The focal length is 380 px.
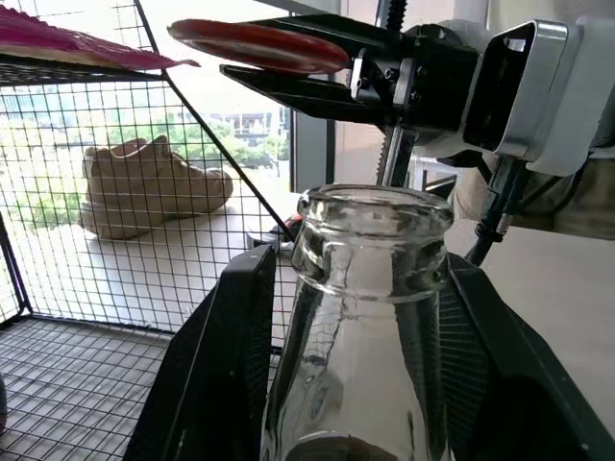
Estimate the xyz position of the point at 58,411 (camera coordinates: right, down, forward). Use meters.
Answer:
(-0.162, 0.116, 0.240)

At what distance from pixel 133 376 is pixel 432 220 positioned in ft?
0.894

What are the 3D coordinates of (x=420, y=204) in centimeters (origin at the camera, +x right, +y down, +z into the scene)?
(2.1, -0.5, 7.2)

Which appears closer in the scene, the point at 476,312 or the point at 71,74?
the point at 476,312

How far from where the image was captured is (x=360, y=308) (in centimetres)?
7.2

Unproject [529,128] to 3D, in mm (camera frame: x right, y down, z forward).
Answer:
(71, -33, 122)

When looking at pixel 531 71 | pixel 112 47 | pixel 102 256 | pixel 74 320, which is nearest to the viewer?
pixel 531 71

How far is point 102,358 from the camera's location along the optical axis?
29.0cm

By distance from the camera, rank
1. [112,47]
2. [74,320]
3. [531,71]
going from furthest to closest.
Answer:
[74,320]
[112,47]
[531,71]

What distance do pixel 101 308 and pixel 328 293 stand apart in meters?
0.353

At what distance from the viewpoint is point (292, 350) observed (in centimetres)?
7.7

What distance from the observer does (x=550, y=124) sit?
0.391ft

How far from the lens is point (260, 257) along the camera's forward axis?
0.282 feet

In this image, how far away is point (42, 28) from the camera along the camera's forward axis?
153 millimetres

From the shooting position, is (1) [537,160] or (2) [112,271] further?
(2) [112,271]

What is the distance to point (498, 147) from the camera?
0.131 m

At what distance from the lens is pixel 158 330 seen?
32.1 centimetres

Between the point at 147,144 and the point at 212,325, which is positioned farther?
the point at 147,144

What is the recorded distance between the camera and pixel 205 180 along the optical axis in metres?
0.612

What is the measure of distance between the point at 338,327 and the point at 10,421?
26.9 centimetres

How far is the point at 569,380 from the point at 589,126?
89 millimetres

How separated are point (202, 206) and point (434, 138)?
0.519 m

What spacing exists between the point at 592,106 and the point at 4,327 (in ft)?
1.427
